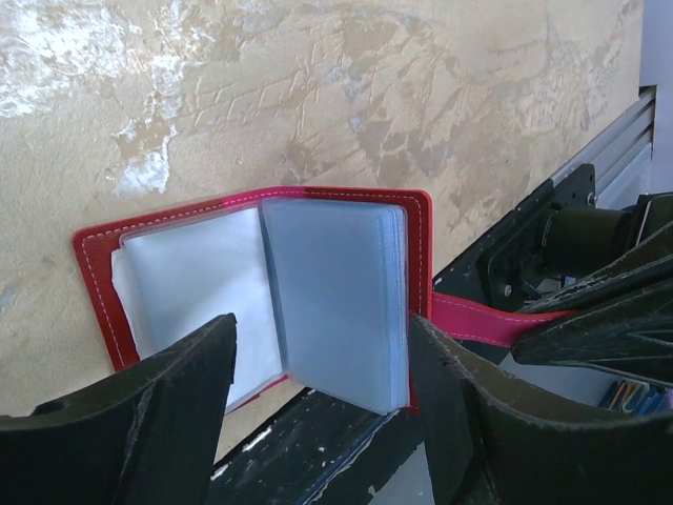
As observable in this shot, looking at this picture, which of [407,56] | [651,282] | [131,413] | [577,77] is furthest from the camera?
[577,77]

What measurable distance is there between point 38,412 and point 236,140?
0.444 ft

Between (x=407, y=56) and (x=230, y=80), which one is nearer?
(x=230, y=80)

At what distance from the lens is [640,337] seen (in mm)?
138

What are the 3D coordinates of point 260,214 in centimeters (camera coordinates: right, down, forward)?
(-3.7, -1.9, 18.2)

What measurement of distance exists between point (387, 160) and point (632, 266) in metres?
0.140

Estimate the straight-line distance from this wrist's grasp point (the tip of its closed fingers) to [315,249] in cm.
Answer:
3.4

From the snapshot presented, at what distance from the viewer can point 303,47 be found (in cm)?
19.2

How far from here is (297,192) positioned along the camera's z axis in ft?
0.618

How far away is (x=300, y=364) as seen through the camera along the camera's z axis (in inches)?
7.67

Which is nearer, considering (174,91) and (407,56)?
(174,91)

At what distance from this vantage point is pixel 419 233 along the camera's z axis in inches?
6.12

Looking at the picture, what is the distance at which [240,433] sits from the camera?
211mm

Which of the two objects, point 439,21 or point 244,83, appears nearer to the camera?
point 244,83

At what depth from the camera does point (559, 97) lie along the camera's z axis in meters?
0.363

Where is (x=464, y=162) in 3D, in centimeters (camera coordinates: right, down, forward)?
(8.6, -6.6, 28.9)

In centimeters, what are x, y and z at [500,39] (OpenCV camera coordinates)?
(11.2, -15.4, 28.9)

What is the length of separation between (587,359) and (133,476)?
15.2cm

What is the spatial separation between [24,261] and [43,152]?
3.8 cm

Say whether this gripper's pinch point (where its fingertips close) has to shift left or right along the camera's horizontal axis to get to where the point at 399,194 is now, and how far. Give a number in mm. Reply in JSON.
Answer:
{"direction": "right", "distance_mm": 30}

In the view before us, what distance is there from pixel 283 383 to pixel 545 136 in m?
0.306

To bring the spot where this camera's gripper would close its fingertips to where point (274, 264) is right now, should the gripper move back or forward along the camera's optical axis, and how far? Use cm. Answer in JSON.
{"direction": "forward", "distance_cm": 3.6}

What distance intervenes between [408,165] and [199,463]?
199mm

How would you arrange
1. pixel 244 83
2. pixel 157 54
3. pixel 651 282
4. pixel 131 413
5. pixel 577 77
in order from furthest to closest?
1. pixel 577 77
2. pixel 244 83
3. pixel 157 54
4. pixel 651 282
5. pixel 131 413

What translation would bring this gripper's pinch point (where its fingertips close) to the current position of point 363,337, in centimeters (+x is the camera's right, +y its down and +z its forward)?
(1.6, 0.9, 2.1)

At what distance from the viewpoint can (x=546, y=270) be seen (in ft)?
1.182

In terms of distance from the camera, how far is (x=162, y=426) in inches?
3.35
